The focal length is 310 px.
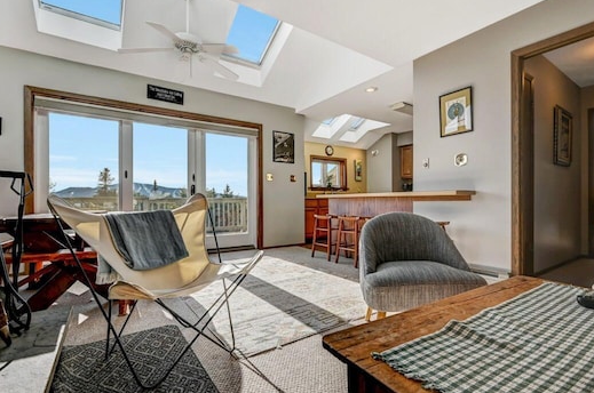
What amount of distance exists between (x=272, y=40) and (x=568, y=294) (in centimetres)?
455

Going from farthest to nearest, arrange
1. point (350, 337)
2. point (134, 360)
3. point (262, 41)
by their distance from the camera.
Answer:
point (262, 41) > point (134, 360) > point (350, 337)

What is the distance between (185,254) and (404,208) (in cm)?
272

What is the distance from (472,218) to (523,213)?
18.0 inches

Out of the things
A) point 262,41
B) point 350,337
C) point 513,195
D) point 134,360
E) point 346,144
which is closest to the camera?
point 350,337

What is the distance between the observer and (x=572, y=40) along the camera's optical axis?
2.46m

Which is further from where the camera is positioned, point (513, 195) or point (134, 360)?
point (513, 195)

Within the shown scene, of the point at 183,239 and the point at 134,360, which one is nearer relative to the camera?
the point at 134,360

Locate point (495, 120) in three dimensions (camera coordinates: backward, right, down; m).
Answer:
(-2.92, 1.93, -0.74)

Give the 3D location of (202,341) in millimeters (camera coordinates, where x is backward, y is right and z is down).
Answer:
(-1932, -581, 894)

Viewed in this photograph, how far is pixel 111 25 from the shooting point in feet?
12.6

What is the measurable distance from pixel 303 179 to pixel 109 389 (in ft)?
15.4

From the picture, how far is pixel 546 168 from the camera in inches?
135

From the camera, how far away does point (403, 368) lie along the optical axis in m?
0.68

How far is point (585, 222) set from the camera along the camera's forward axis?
414 cm

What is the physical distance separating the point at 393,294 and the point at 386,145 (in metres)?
6.46

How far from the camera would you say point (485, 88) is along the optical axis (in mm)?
3008

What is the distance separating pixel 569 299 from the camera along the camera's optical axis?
107 centimetres

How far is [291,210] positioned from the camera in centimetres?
572

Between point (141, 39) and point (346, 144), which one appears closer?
point (141, 39)

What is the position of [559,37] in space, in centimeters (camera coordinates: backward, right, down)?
(-251, 221, -134)

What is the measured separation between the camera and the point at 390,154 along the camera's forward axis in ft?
24.4

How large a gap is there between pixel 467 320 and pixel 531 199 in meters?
2.90
